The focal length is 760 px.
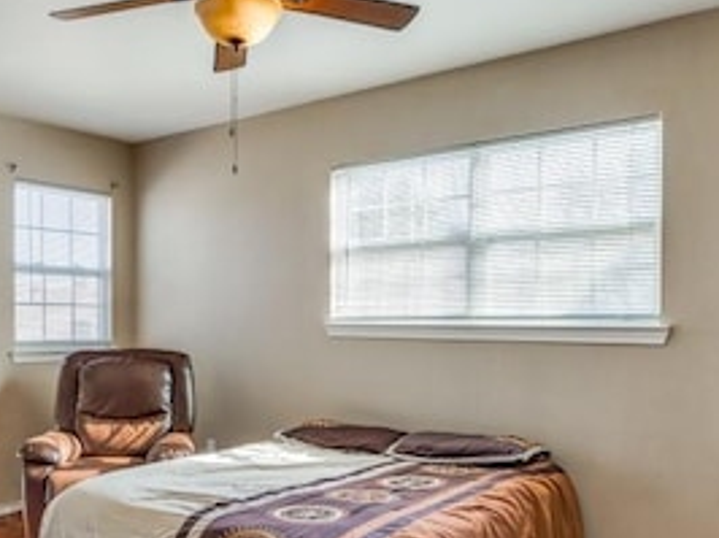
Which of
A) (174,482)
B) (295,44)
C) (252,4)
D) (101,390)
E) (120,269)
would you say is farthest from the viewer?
(120,269)

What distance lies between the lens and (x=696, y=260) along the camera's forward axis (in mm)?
3553

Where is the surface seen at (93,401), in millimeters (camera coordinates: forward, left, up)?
(4297, 1600, -795)

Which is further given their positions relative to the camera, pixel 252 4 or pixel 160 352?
pixel 160 352

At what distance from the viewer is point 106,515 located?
8.41ft

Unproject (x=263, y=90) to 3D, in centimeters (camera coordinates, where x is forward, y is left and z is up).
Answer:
(434, 58, 100)

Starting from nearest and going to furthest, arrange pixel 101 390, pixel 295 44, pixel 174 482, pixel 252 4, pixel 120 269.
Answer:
1. pixel 252 4
2. pixel 174 482
3. pixel 295 44
4. pixel 101 390
5. pixel 120 269

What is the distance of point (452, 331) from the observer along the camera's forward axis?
160 inches

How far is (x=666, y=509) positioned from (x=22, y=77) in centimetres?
372

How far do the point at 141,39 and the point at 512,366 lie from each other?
235 cm

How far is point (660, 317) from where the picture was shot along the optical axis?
362 cm

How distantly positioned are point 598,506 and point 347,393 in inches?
55.5

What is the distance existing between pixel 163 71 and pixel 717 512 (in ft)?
10.6

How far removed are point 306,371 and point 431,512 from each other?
78.9 inches

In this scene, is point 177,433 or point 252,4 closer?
point 252,4

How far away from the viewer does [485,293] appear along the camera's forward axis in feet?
13.3

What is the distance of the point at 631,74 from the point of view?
147 inches

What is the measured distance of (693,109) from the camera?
141 inches

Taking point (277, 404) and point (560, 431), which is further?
point (277, 404)

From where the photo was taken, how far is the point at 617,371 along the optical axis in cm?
368

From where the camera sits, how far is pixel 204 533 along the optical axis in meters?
2.36

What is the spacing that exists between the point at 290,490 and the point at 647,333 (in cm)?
175

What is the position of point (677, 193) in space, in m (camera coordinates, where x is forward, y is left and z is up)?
(3.61, -1.31, 0.31)
